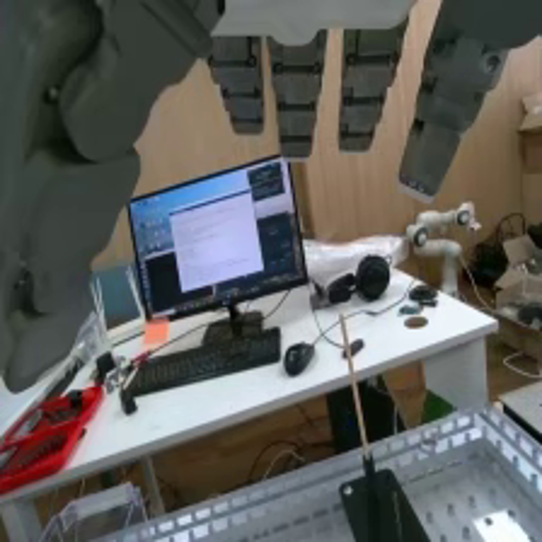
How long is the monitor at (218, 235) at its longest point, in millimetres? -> Approximately 519 millimetres.
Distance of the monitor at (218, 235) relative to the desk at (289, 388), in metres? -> Approximately 0.460 metres.
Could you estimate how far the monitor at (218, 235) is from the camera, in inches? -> Approximately 41.1 inches.
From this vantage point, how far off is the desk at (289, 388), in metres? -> Approximately 0.745 metres.
